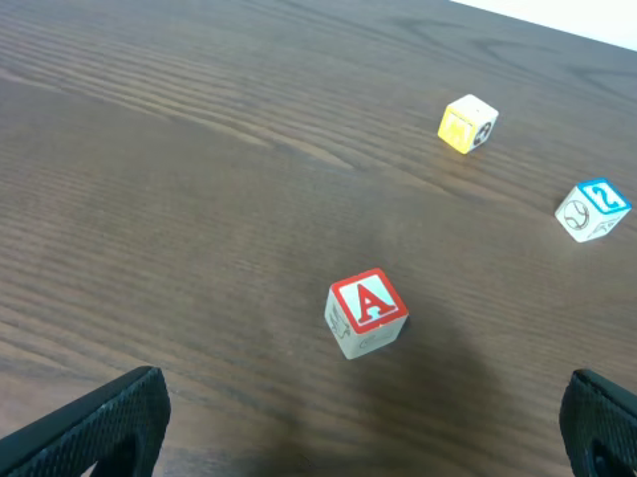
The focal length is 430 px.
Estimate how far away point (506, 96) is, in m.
0.411
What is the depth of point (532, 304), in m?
0.263
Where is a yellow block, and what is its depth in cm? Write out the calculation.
Position in the image: (457, 131)
Opposite edges: (442, 119), (471, 141)
Size in the image = √((471 − 442)² + (141 − 119)²) = 36 px
Real size ≈ 2.9 cm
Depth = focal length × real size / size in the image = 430 × 2.9 / 36 = 34.6 cm
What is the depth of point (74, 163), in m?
0.270
